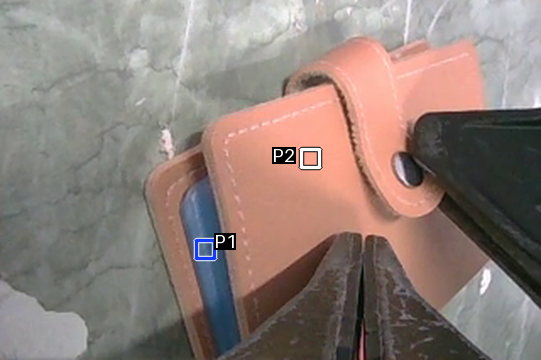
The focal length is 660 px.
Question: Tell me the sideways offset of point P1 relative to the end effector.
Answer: left by 3.2 cm

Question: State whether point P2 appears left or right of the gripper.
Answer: left

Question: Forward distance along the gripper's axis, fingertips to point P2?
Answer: 0.9 cm

